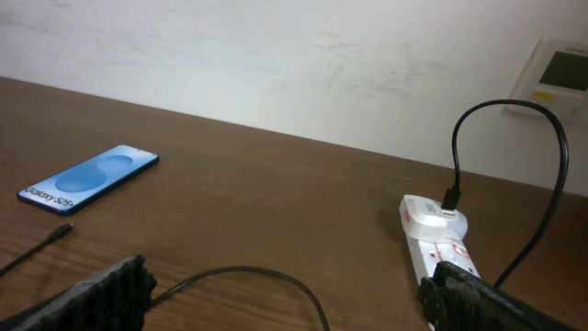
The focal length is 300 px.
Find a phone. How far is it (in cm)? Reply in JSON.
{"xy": [78, 185], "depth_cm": 36.8}
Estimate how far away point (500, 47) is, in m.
0.507
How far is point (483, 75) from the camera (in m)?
0.531
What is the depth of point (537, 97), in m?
0.522
